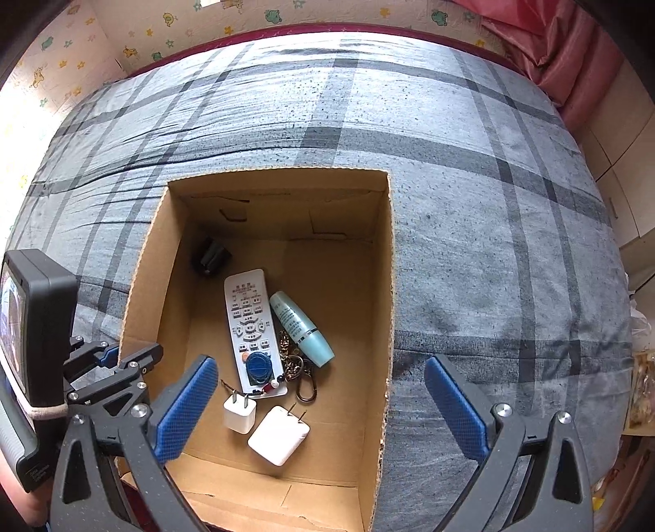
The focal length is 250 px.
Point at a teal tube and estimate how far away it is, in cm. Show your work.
Pixel: (301, 327)
Edge pixels: (274, 293), (326, 363)
Apparent span = √((326 − 274)² + (363 − 293)²) = 87 px
Actual span ≈ 8.6 cm
Depth = focal length × actual span ÷ apparent span = 250 × 8.6 ÷ 87 = 24.7 cm
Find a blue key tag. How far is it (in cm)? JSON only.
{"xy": [257, 366], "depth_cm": 23.0}
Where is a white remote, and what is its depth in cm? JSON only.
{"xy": [247, 319], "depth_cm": 24.5}
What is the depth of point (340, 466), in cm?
21.3
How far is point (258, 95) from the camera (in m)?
0.40
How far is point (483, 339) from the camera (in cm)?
24.1
